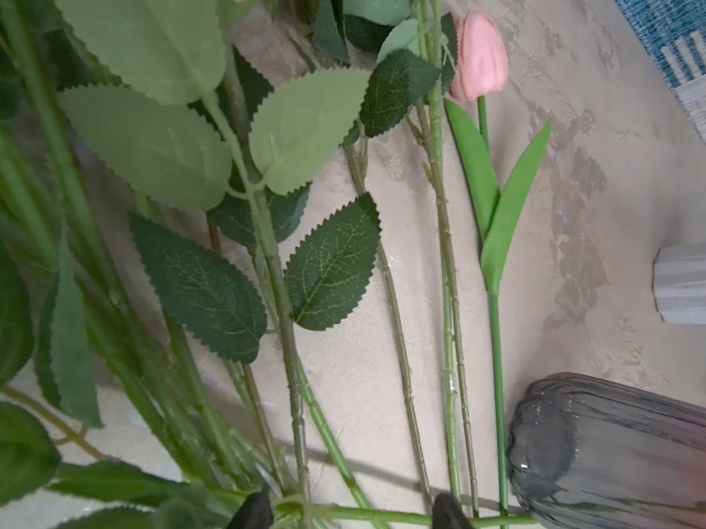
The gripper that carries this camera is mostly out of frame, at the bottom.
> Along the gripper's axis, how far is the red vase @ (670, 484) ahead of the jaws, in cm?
7.0 centimeters.
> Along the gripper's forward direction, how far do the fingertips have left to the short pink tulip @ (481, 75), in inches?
7.4 inches.
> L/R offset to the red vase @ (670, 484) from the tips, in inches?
Right by 6.4 inches.
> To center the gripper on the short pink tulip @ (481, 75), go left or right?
Right.
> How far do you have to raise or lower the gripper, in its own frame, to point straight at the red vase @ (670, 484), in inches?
Down by 3.0 inches.
